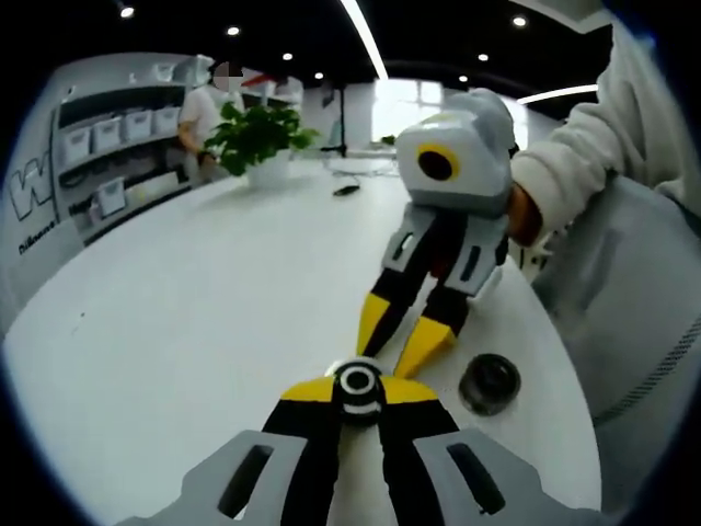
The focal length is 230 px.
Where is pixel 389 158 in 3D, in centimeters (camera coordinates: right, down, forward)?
(46.8, -153.2, 294.5)

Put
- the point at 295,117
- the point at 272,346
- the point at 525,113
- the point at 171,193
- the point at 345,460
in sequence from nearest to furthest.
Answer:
the point at 345,460 → the point at 272,346 → the point at 295,117 → the point at 171,193 → the point at 525,113

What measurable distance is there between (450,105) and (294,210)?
391 mm

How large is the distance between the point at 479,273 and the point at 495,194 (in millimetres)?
51

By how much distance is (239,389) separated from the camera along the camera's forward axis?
130mm

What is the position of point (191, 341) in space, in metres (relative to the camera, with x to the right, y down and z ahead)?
(-0.144, 0.063, 0.160)

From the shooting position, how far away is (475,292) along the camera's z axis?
12.5cm

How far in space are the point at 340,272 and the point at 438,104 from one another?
17.376ft

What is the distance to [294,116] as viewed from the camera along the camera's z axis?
0.592m

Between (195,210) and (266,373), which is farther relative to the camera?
(195,210)

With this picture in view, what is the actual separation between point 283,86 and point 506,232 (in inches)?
177.64

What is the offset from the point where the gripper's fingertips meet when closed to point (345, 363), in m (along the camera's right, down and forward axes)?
(-0.010, -0.001, 0.020)

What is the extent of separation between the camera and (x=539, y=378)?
0.412 feet

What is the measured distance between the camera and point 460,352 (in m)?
0.160

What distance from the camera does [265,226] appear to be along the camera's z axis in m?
0.392

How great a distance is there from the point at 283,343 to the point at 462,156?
0.180m

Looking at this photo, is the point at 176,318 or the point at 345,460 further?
the point at 176,318

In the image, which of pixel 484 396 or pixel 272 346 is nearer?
pixel 484 396

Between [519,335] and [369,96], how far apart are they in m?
5.391

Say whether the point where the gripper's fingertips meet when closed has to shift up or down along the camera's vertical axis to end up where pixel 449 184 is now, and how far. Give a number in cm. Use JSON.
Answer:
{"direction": "up", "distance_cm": 11.2}

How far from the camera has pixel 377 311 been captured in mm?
152

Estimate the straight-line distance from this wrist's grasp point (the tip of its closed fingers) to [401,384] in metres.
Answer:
0.026

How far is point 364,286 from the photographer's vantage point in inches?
9.31

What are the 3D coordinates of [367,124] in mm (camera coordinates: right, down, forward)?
(255, -3088, 4286)

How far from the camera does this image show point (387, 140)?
3.671 metres

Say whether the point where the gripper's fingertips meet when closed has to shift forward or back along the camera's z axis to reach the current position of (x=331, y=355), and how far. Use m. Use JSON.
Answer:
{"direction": "forward", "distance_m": 0.046}

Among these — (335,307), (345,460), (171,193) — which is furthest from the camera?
(171,193)
